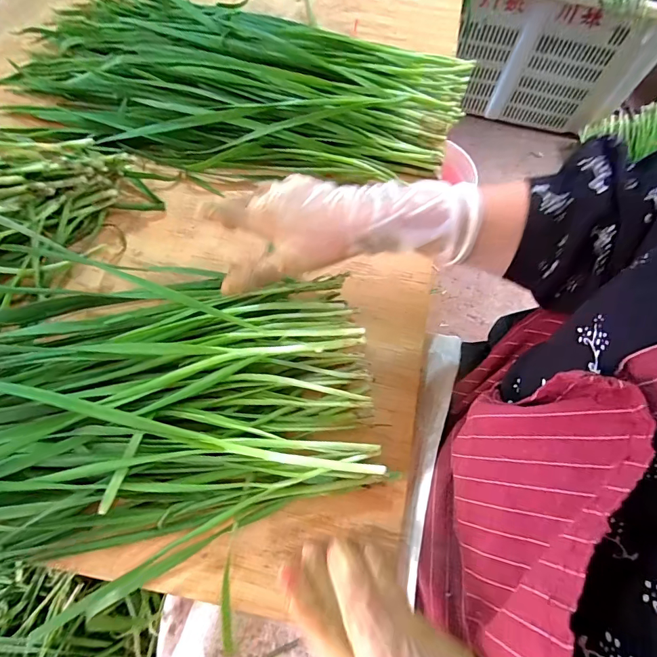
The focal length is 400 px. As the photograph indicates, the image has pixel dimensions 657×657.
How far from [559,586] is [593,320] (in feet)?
0.390

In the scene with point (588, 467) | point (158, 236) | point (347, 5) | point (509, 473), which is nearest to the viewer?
point (588, 467)

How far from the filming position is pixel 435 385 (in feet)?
1.206

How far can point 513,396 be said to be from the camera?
0.267 meters

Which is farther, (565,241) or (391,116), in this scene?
(391,116)

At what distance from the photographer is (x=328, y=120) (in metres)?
0.417

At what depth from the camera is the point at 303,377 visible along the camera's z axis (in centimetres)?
32.7

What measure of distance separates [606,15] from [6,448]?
1.338 metres

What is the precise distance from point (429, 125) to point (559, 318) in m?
0.242

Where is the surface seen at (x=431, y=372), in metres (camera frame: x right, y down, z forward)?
(0.097, 0.041, 0.377)

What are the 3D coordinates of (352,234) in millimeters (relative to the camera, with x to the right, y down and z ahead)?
(16, -63, 268)

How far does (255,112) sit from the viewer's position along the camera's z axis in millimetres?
420

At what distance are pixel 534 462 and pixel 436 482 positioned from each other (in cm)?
13.3

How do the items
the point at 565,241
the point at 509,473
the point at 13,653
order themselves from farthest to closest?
the point at 13,653
the point at 565,241
the point at 509,473

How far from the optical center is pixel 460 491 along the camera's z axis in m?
0.233

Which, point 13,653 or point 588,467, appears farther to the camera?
point 13,653

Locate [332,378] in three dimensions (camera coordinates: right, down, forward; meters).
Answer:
(0.004, 0.042, 0.330)

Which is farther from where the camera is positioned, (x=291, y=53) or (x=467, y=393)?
(x=291, y=53)

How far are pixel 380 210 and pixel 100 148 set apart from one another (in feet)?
1.135

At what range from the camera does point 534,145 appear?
1211 mm

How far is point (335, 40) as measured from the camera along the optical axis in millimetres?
435

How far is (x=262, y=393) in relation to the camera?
31.6cm

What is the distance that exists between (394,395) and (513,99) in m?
1.200
